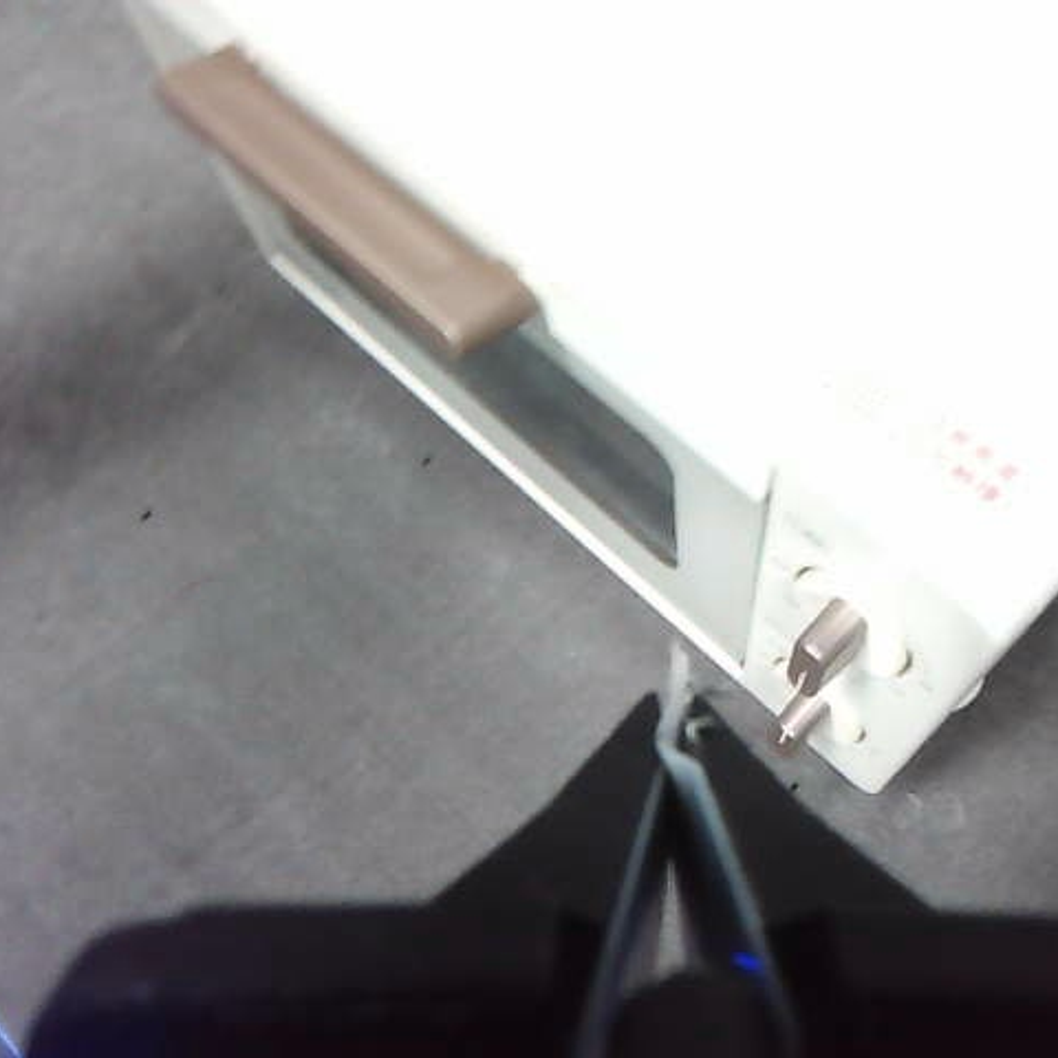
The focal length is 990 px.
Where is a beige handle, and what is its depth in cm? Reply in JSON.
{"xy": [435, 281], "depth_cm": 25.9}
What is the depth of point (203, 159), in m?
0.527
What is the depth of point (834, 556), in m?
0.239
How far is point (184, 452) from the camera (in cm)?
45.0
